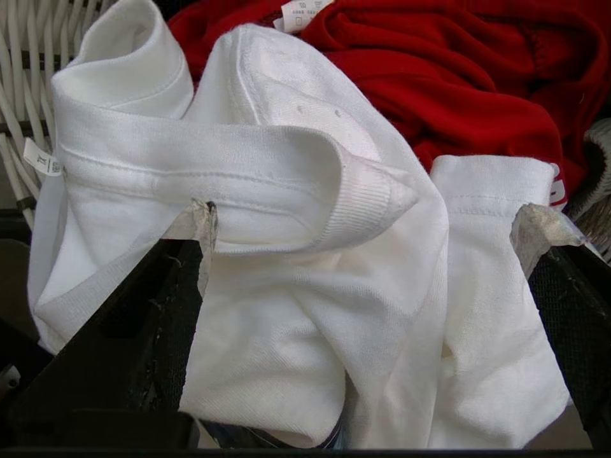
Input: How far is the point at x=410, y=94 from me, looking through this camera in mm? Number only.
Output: 169
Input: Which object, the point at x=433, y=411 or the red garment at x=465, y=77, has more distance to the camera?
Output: red garment at x=465, y=77
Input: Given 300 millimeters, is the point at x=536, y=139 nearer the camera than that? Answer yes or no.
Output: Yes.
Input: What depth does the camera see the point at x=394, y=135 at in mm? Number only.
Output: 160
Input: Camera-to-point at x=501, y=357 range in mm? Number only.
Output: 151
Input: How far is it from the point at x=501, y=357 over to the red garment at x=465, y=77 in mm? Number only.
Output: 124
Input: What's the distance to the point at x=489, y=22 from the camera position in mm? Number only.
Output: 184
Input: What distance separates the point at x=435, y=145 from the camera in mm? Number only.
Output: 175
